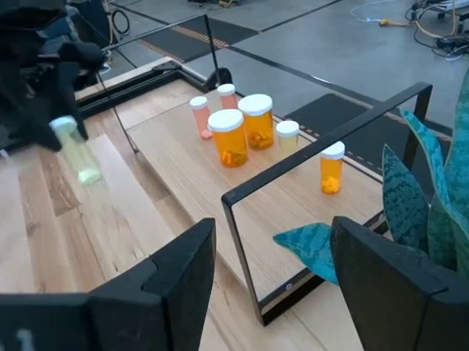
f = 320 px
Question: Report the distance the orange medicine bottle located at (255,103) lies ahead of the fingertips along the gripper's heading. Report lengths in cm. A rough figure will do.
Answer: That'd be 33 centimetres.

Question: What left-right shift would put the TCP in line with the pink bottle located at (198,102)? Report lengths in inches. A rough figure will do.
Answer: Around 3 inches to the left.

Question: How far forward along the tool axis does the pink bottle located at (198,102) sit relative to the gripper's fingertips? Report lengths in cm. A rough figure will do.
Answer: Estimated 36 centimetres.

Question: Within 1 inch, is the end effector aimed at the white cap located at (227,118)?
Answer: Nope.

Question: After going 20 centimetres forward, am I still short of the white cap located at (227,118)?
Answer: Yep.

